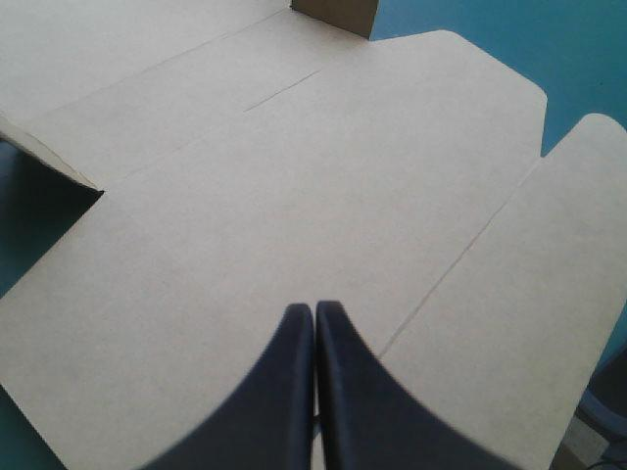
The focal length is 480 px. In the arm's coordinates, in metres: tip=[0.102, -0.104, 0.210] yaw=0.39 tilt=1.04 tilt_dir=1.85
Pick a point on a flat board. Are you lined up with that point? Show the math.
Flat board: pixel (295, 176)
Going straight down, the gripper lands at: (264, 464)
Error right in the picture ≈ 0.014 m
Error up in the picture ≈ 0.182 m
Picture right, in the arm's axes = (cos(yaw), sin(yaw)) = (cos(0.39), sin(0.39)) = (0.925, 0.380)
Picture up, in the arm's axes = (-sin(yaw), cos(yaw)) = (-0.380, 0.925)
Move = error right × picture right + error up × picture up = 0.014 × (0.925, 0.380) + 0.182 × (-0.380, 0.925) = (-0.056, 0.174) m
Goal = tip + move = (0.102, -0.104) + (-0.056, 0.174) = (0.046, 0.070) m
Length of the move = √((-0.056)² + 0.174²) = 0.183 m
Lined up (within 0.02 m)? 0.183 ≥ 0.02, so no
